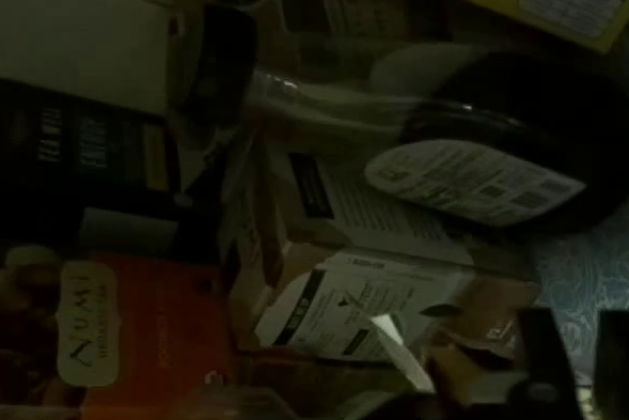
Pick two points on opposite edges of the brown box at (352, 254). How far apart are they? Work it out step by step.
Actual span ≈ 15.0 cm
Edge pixels: (219, 241), (532, 272)
Span in the image = √((532 − 219)² + (272 − 241)²) = 315 px
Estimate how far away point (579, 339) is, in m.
0.352
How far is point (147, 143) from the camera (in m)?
0.421
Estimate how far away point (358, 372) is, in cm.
37.6
